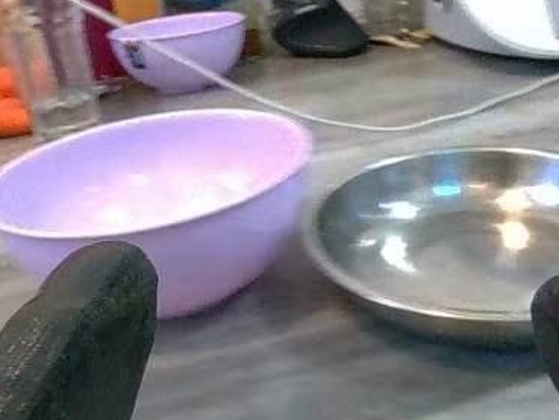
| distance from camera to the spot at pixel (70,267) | 88 millimeters |
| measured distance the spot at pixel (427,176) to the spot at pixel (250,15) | 478 millimeters |
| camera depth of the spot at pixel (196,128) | 331 millimeters |
